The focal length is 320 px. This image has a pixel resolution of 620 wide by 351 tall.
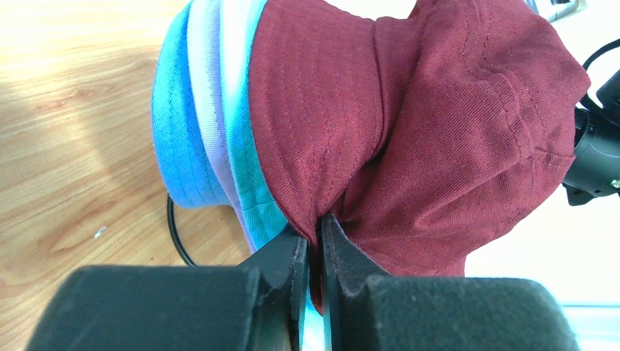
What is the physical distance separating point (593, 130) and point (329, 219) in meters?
0.221

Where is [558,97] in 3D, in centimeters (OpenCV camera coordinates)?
(9.3, -3.1, 11.9)

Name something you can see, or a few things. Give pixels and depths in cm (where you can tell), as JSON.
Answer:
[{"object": "blue hat", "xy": [175, 124], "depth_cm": 12.6}, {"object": "black wire ring", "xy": [174, 238]}, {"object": "teal hat", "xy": [252, 183], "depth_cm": 12.0}, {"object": "lavender hat", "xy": [207, 110], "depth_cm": 11.8}]

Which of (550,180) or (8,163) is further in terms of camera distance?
(8,163)

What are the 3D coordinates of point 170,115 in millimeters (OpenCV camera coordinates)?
(-58, -25, 125)

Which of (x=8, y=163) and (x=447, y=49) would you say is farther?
(x=8, y=163)

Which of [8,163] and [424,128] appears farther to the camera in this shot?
[8,163]

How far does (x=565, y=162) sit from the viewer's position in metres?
0.126

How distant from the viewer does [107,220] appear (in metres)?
0.217

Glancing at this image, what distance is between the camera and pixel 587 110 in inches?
8.88

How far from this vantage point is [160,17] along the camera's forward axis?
0.921 feet

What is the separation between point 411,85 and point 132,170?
211mm

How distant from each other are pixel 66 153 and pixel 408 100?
21.7cm

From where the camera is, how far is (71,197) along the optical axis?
7.98 inches

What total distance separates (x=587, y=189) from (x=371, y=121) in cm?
21.9

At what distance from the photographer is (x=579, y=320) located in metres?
0.628

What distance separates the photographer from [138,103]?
25.0cm

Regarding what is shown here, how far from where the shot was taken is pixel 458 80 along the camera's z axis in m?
0.116
